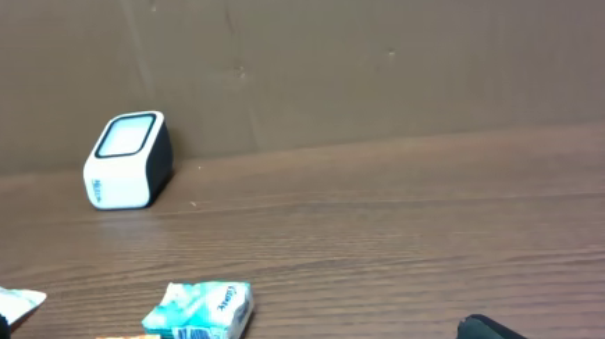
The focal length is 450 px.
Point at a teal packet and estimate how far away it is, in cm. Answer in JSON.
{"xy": [199, 317], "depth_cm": 32.4}
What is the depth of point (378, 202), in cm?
46.9
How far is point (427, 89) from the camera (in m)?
0.561
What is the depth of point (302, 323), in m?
0.340
